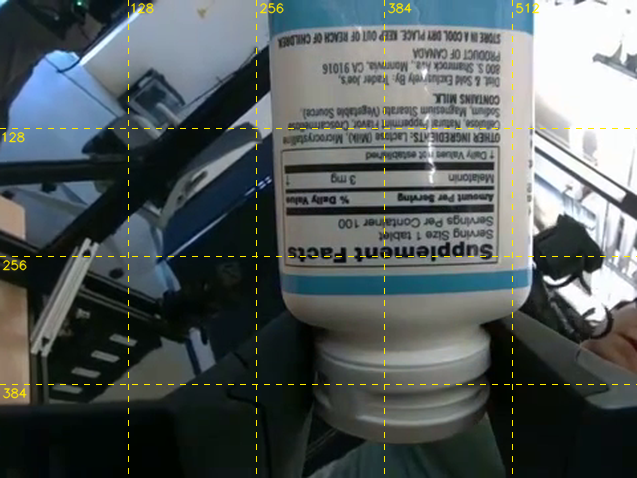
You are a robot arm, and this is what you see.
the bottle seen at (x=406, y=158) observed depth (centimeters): 7.2
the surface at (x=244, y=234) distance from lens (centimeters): 275.3
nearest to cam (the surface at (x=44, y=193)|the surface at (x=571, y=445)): surface at (x=571, y=445)
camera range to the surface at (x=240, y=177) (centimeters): 285.5
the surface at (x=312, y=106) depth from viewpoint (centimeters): 7.5
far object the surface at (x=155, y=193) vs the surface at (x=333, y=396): surface at (x=155, y=193)
